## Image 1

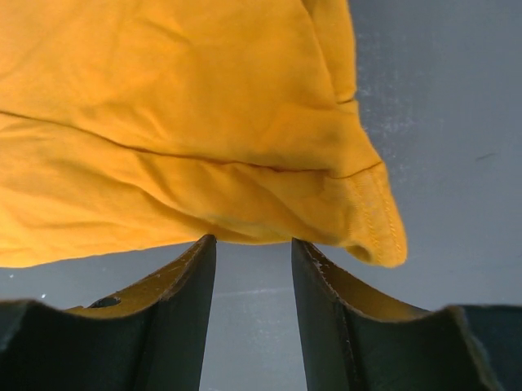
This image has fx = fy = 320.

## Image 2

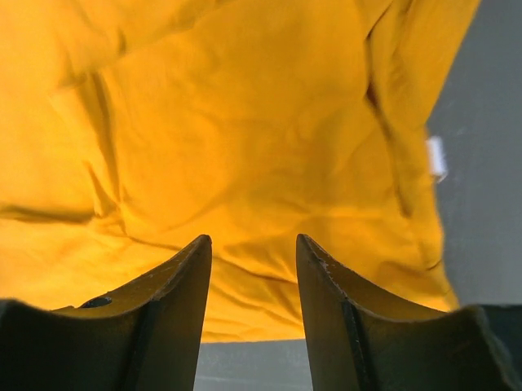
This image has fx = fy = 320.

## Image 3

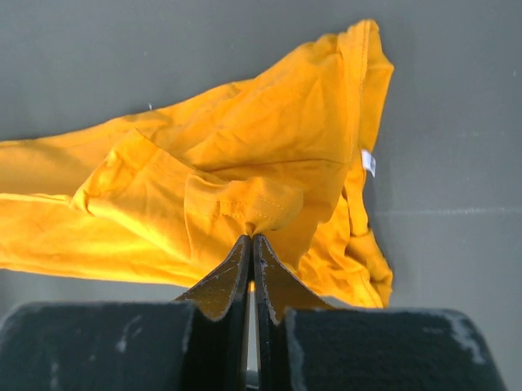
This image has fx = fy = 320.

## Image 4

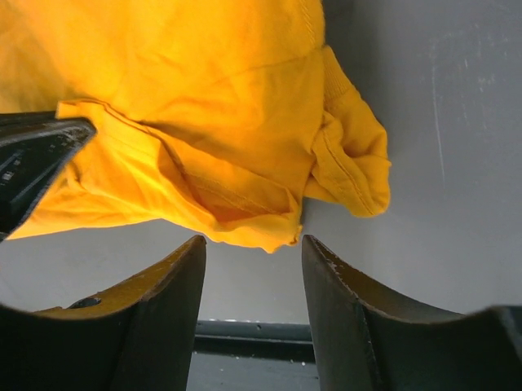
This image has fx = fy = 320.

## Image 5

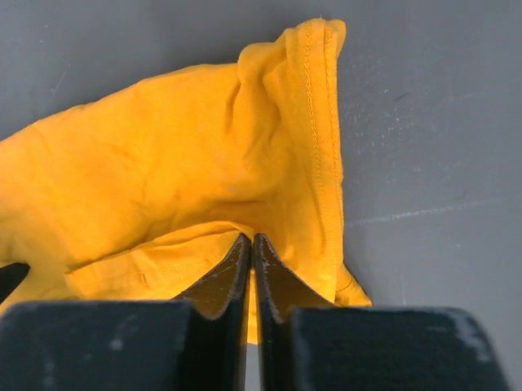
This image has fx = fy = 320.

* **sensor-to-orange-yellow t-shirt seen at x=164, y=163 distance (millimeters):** 162
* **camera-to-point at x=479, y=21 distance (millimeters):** 144
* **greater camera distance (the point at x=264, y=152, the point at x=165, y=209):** point at x=165, y=209
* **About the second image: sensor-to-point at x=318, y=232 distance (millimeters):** 172
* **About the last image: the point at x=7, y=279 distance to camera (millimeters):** 222
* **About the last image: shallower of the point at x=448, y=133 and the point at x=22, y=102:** point at x=448, y=133
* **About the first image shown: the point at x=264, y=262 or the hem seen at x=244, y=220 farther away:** point at x=264, y=262
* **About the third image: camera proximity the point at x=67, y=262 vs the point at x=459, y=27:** point at x=459, y=27
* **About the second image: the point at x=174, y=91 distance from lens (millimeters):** 156
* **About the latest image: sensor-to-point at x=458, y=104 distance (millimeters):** 158
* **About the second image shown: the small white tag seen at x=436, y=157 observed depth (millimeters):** 150
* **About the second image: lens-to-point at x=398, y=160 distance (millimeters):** 152
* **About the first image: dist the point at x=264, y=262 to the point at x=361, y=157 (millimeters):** 85
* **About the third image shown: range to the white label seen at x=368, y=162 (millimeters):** 242
